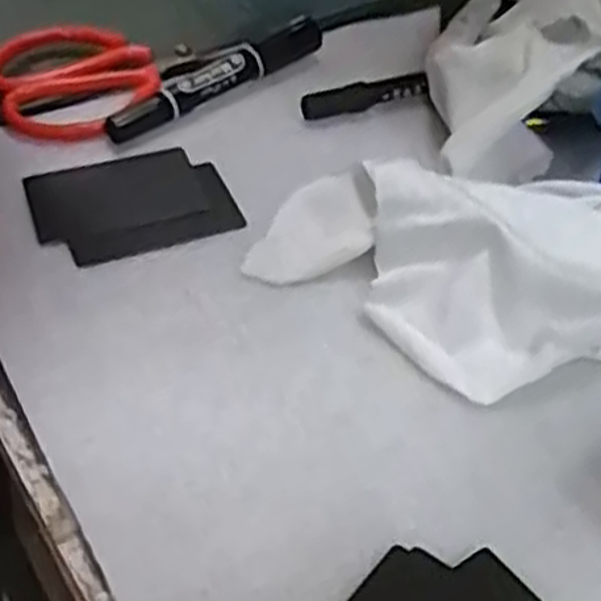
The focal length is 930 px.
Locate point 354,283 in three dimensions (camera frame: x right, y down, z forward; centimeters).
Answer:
(2.4, -0.7, 42.2)

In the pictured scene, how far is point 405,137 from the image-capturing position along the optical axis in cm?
50.9

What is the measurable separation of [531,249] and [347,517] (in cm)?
14.2

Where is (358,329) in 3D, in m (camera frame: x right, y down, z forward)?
(0.025, 0.013, 0.409)

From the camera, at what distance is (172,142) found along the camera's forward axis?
0.491 m

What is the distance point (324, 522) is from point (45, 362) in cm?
13.8

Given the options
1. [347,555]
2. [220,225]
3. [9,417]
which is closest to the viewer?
[347,555]

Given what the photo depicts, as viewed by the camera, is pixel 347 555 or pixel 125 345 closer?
pixel 347 555

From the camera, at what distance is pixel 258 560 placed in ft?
1.087

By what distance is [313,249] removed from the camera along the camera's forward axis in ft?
1.433

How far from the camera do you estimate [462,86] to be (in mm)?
462

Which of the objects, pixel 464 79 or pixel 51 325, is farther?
pixel 464 79

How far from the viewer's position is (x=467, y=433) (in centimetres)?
37.7

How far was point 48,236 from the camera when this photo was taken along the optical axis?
44.0 cm

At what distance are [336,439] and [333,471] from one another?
1.5cm

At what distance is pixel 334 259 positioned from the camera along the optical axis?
433 millimetres

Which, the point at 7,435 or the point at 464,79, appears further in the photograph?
the point at 464,79

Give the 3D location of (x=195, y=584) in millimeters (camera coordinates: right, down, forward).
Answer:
(-37, 101, 325)

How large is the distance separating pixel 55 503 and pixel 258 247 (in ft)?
0.514

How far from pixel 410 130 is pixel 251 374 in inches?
7.42

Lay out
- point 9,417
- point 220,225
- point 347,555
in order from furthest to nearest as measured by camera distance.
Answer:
point 220,225 → point 9,417 → point 347,555

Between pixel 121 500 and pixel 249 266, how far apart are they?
0.439 feet

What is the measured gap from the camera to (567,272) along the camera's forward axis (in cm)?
40.5
